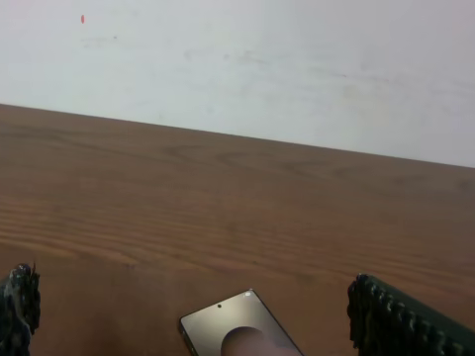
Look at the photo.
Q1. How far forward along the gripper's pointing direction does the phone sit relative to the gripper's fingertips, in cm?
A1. 10.8 centimetres

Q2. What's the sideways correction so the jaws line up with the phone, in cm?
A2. right 2.6 centimetres

